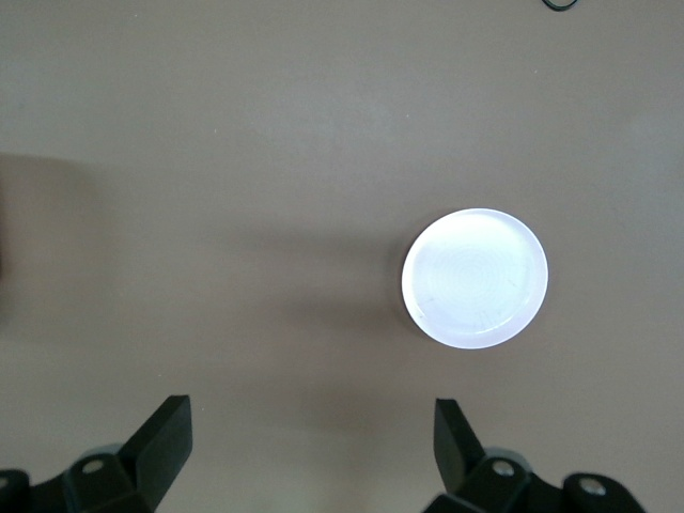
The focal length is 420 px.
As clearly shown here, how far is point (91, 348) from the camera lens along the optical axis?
1.922 ft

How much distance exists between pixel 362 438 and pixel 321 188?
36.3 centimetres

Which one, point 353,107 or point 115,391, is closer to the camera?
point 353,107

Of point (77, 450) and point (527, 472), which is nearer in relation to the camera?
point (527, 472)

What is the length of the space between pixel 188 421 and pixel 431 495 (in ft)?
1.917

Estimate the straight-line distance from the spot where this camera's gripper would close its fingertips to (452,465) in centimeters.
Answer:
5.9

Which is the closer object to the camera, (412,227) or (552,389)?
(412,227)

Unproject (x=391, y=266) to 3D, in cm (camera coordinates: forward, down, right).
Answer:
(54.6, 1.1, 6.2)

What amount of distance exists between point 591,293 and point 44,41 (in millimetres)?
764

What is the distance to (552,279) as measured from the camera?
542 millimetres

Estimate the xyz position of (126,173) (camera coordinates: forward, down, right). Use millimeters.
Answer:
(533, -110, -283)

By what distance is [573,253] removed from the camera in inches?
21.03

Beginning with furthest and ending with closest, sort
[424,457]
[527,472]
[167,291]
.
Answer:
[424,457] → [167,291] → [527,472]

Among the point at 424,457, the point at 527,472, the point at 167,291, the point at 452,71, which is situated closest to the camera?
the point at 527,472

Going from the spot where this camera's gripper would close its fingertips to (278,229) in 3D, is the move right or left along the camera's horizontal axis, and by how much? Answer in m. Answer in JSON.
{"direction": "left", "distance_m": 0.076}

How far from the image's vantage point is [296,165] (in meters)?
0.524

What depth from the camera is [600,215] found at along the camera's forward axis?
0.523 meters

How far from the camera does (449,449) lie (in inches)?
5.02

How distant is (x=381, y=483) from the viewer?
0.614m

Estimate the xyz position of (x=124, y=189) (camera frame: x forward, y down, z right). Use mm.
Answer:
(538, -90, -288)

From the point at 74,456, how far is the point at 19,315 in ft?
0.756

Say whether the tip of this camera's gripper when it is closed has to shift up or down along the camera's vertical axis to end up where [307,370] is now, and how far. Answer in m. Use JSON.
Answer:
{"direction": "down", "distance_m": 0.098}

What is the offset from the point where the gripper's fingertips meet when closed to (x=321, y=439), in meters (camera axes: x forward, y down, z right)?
(0.438, 0.206, -0.024)

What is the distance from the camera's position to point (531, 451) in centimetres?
59.4

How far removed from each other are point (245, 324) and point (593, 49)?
0.555 metres

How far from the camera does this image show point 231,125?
516 millimetres

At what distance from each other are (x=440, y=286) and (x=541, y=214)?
0.157m
